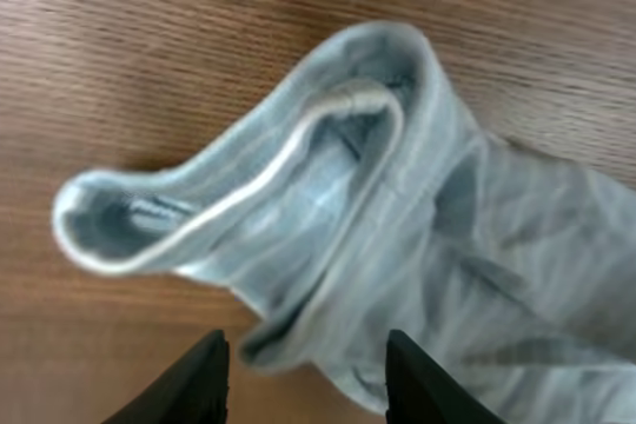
Prompt: Report the depth value at the cloth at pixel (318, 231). [centimetres] Return JSON.
Response: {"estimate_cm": 12.2}

Prompt: how far is the cloth off the gripper line vertically in the hand cam
[centimetres] Return JSON. Count down as positive.
Response: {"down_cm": -1.3}

